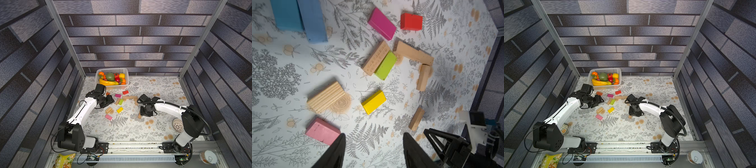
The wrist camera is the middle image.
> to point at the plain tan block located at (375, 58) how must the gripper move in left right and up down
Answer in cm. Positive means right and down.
[0.6, -4.2]
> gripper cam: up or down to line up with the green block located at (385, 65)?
up
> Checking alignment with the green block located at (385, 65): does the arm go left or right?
right
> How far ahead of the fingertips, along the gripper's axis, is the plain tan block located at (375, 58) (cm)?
14.1
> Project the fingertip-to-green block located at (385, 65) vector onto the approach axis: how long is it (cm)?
14.8
